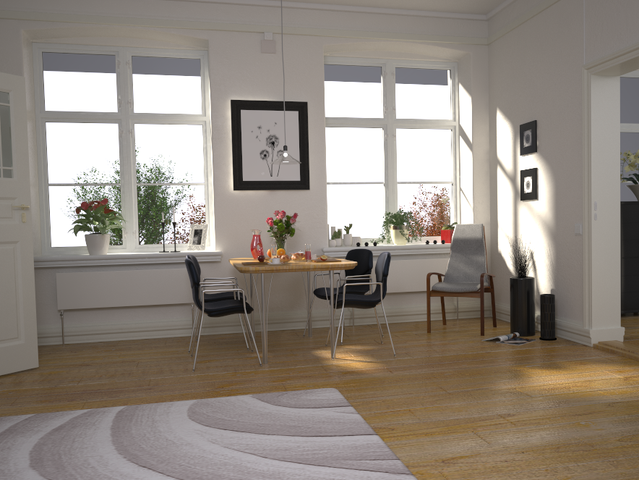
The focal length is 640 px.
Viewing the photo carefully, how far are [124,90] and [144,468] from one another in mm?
4551

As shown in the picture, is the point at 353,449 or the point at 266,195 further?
the point at 266,195

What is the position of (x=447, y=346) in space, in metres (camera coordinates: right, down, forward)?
(1.07, 0.89, 5.26)

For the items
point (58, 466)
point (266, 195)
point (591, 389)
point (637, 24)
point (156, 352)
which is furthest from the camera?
point (266, 195)

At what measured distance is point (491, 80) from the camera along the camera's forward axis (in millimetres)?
6712

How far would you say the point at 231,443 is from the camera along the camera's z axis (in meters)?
3.05

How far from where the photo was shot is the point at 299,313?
21.0ft

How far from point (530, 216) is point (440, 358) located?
1956 mm

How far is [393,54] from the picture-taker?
690 cm

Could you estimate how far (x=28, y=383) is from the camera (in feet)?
14.8

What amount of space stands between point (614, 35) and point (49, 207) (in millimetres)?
5228

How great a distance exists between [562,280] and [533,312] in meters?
0.39

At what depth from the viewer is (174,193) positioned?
260 inches

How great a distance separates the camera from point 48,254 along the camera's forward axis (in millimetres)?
6336

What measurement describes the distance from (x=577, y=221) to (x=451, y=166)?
7.10 ft

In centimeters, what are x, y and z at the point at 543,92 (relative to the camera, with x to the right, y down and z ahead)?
(202, -133, 570)

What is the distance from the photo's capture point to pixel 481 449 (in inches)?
112

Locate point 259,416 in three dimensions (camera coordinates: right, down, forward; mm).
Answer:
(-319, 951, 3460)

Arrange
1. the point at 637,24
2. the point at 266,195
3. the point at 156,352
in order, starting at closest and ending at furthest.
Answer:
the point at 637,24 → the point at 156,352 → the point at 266,195

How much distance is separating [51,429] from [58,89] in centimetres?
400

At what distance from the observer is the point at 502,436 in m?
2.99

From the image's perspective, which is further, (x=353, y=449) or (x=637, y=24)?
(x=637, y=24)

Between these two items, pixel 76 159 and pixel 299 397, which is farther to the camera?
pixel 76 159
